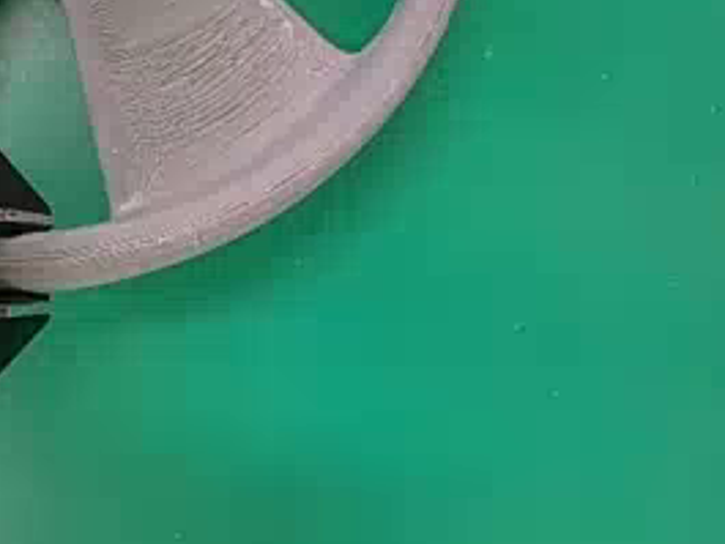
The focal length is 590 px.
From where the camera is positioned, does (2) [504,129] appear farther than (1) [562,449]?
No

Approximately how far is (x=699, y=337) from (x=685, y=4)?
0.523ft

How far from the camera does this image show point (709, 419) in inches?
12.36

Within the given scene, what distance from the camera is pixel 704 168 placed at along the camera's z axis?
1.001 feet

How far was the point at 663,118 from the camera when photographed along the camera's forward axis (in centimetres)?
29.2

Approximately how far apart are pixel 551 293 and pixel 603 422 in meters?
0.067

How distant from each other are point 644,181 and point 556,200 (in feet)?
0.172

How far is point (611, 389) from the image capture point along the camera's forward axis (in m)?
0.284

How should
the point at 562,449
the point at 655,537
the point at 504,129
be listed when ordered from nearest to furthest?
1. the point at 504,129
2. the point at 562,449
3. the point at 655,537

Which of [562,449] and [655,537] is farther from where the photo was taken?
[655,537]

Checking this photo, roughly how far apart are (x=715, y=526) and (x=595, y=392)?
4.30 inches

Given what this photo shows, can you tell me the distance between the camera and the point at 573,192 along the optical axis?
269 millimetres

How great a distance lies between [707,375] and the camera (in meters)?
0.312

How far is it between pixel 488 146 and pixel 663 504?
19.4cm

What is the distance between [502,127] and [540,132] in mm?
19

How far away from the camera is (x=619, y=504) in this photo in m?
0.289

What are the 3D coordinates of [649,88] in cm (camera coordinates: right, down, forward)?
(13.1, -8.5, 28.7)

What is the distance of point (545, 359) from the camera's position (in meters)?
0.268

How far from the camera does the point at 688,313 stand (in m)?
0.304

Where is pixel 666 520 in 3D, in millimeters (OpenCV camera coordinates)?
(144, 119, 303)

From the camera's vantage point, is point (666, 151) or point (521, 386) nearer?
point (521, 386)

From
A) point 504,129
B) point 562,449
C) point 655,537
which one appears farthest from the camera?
point 655,537

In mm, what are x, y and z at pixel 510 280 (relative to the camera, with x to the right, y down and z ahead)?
(61, 3, 258)
